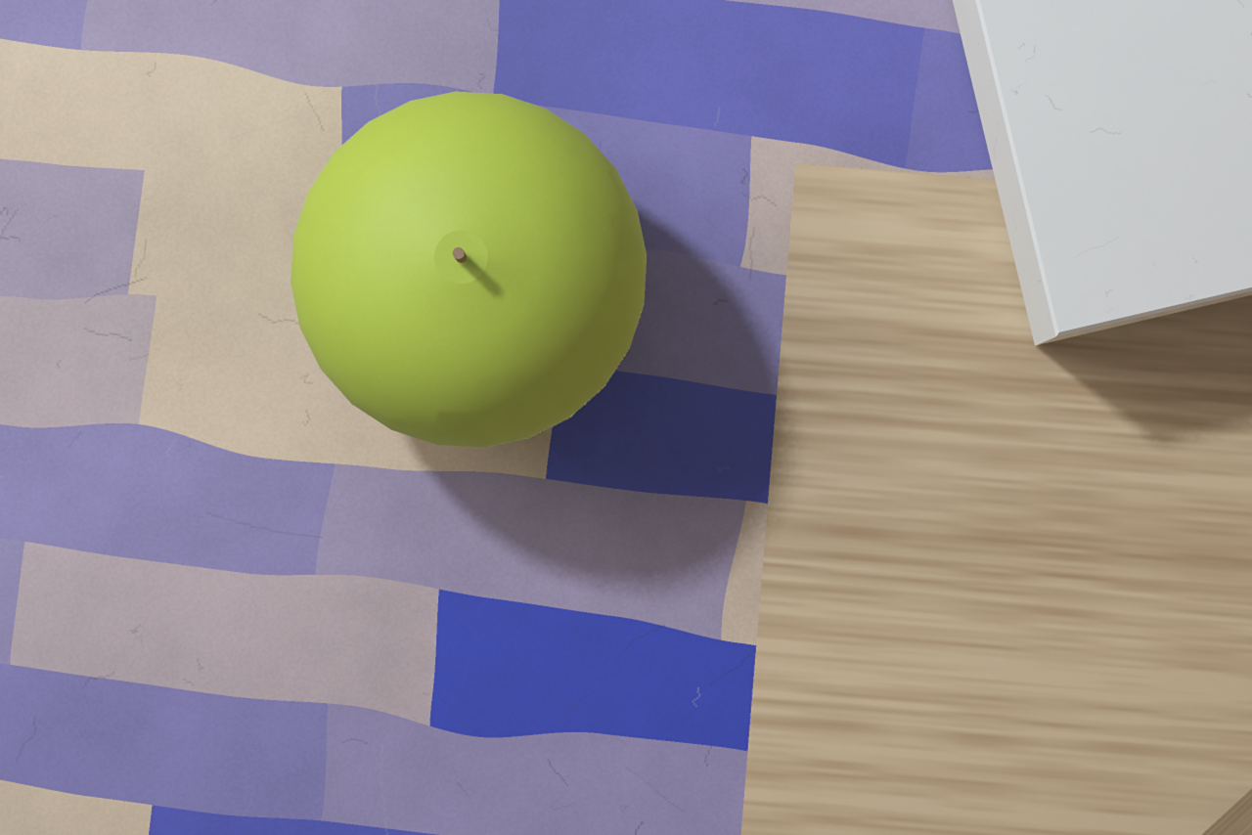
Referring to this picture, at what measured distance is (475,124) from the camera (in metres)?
0.68

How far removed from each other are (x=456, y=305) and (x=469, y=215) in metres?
0.02

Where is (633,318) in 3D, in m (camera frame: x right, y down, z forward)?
(0.002, -0.022, 0.694)

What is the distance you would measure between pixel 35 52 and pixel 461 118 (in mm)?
123

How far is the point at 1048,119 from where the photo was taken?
0.70 m

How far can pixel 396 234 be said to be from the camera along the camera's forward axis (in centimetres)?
66.9

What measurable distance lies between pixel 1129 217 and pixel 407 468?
17.8 cm

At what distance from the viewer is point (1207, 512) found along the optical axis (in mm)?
739

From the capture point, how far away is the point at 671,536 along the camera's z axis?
739mm

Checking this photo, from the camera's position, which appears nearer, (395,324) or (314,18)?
(395,324)

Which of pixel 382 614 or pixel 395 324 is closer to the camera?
pixel 395 324

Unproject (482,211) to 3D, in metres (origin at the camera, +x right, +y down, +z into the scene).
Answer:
(-0.031, -0.044, 0.668)

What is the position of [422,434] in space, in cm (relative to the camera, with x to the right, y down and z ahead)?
(-4.5, 0.4, 69.3)

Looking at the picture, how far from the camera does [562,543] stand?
739 mm

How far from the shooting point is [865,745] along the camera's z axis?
737 mm

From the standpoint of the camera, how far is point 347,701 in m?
0.74

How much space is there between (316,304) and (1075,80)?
17.8 cm

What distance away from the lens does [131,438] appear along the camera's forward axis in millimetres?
740
